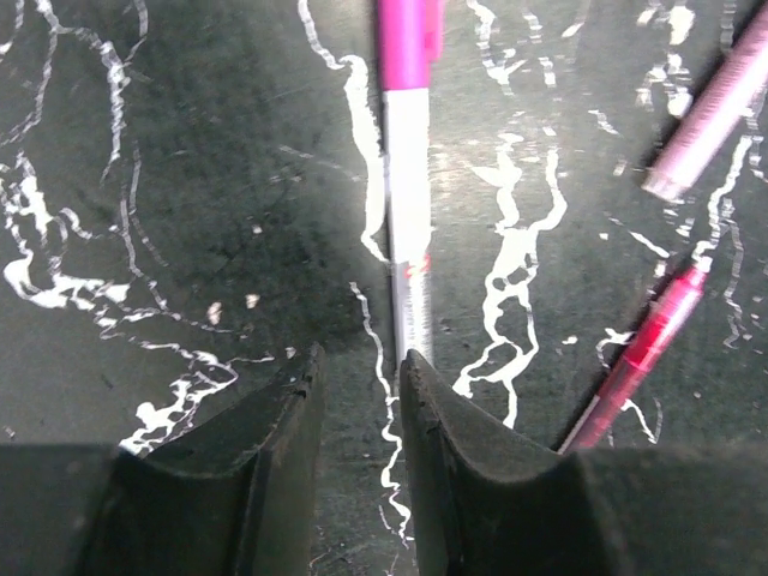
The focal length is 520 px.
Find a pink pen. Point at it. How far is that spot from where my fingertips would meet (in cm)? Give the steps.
Where the fingertips would meet: pixel (360, 355), depth ≈ 14.9 cm
Pink pen: pixel (694, 155), depth ≈ 14.9 cm
Forward = object depth − fingertip depth = 14.9 − 14.9 = 0.0 cm
Right of the fingertips ≈ 9.7 cm
Down from the fingertips ≈ -5.8 cm
Distance = √(forward² + right² + down²) = √(0.0² + 9.7² + (-5.8)²) = 11.3 cm
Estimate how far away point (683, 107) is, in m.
0.151
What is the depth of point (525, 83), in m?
0.141
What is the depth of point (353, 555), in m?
0.218
